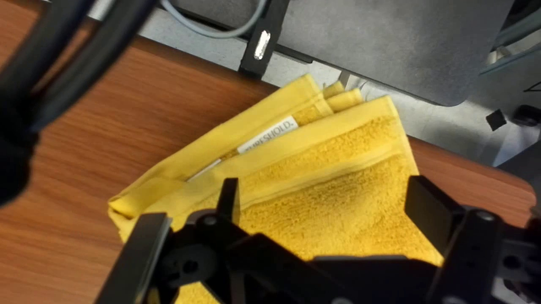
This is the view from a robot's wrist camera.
Which is the closer of the two, the surface at (413,183) or the surface at (164,71)?
Answer: surface at (413,183)
Which object has the greater depth, the surface at (143,289) or the surface at (340,207)?
Answer: surface at (340,207)
How far off is the surface at (255,227) from whoever took this picture? Measure in mm.
Answer: 191
